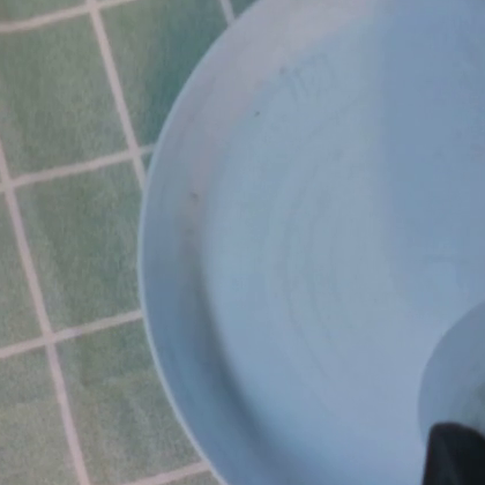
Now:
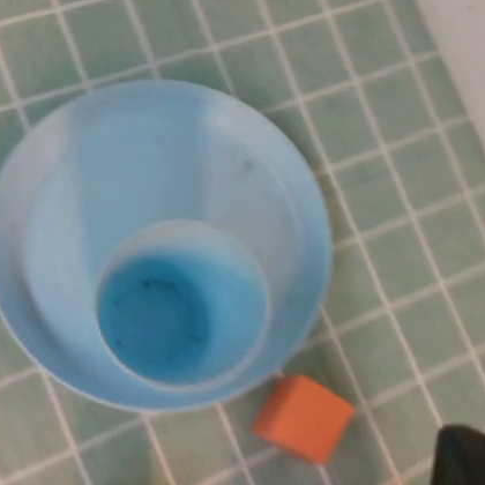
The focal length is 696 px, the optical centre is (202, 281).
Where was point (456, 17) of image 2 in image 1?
out of view
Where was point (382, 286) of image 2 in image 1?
out of view
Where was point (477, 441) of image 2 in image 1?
on the gripper
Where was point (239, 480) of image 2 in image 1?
out of view
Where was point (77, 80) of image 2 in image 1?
out of view
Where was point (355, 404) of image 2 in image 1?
out of view
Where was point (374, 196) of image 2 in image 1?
out of view
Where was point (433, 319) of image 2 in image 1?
out of view
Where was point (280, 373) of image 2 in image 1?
out of view
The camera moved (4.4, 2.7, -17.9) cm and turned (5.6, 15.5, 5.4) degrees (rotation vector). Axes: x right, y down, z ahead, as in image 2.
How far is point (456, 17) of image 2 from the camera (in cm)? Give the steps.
Same point in image 1: out of view, so can't triangulate
Depth by eye ≈ 45.3 cm
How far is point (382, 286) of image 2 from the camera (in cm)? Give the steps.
Same point in image 1: out of view, so can't triangulate
Depth by eye ≈ 42.3 cm
